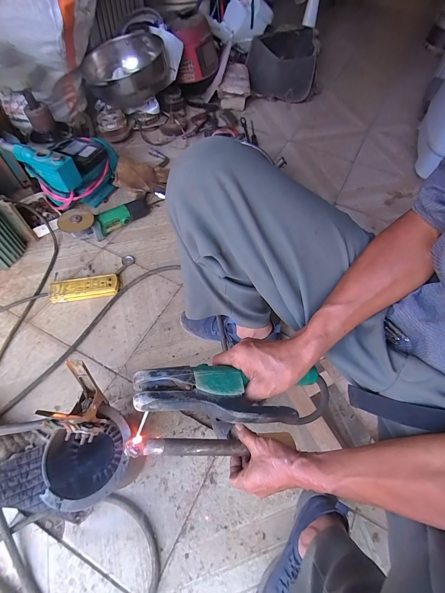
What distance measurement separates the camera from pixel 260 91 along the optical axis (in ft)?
4.614

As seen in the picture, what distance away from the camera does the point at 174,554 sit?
51.3cm

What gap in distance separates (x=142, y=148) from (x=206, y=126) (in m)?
0.303

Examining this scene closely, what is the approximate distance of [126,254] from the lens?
34.15 inches

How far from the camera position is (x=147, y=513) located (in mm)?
545

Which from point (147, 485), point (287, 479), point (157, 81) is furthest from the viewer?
point (157, 81)

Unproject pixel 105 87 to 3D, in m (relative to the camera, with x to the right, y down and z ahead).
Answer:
(-0.397, -0.706, 0.940)

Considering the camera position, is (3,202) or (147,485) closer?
(147,485)

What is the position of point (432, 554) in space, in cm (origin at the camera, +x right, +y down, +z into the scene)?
(18.7, 23.0, 24.9)

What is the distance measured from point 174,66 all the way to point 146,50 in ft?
0.388

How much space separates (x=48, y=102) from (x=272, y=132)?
3.052ft

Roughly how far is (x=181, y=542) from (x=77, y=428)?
31.9cm

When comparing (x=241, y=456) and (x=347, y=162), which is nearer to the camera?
(x=241, y=456)

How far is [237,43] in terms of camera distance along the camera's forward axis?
148.5 centimetres

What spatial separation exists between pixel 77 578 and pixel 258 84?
1819mm

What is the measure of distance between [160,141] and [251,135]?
0.400 m

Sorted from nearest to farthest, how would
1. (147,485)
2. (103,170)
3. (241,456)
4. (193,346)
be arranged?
(241,456) → (147,485) → (193,346) → (103,170)

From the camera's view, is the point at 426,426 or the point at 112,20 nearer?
the point at 426,426

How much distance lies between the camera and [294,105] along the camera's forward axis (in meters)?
1.439

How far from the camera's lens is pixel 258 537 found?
531mm

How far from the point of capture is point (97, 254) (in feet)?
2.820

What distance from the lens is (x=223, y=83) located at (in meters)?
1.252

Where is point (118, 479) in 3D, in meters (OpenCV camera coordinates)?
(-0.156, 0.276, 0.419)
